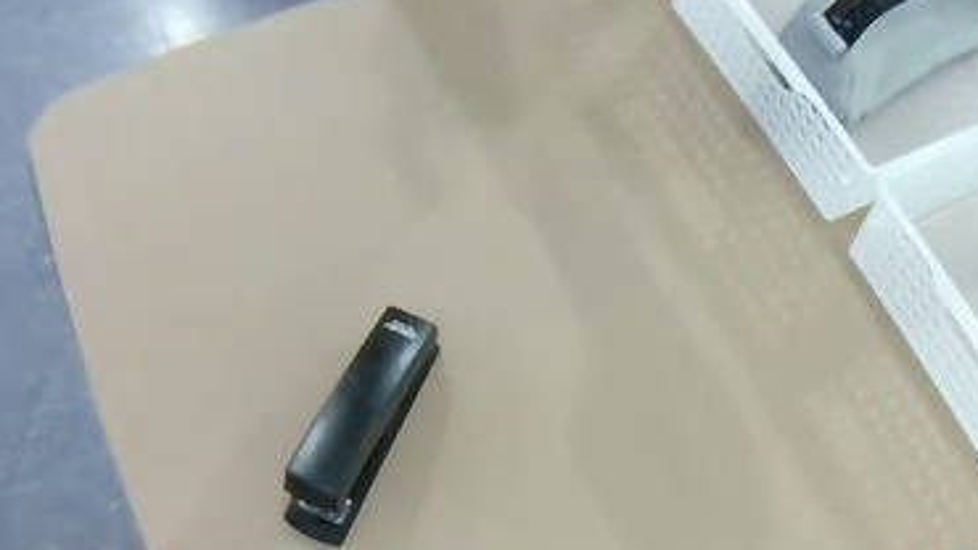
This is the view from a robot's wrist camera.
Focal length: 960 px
To place the grey pouch near [915, 22] at the black stapler near [363, 427], the robot would have to move it horizontally to the left in the image.
In this shot, the vertical image direction of the grey pouch near [915, 22] with respect to the black stapler near [363, 427] is up.
